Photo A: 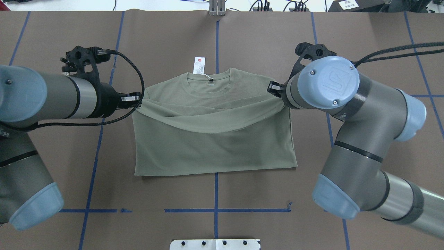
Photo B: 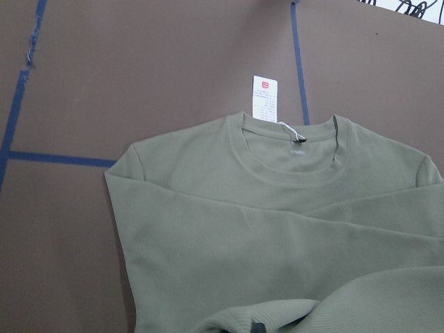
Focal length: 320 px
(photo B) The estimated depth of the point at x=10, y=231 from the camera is 13.5 inches.
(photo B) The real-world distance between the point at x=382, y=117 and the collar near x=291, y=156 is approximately 8.2 inches.
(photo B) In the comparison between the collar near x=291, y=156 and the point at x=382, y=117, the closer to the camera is the collar near x=291, y=156.
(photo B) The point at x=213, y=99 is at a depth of 18.6 inches.
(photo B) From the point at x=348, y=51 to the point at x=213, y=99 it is 11.7 inches.
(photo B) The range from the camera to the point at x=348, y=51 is 23.4 inches.
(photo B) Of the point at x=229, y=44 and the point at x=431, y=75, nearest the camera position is the point at x=229, y=44.
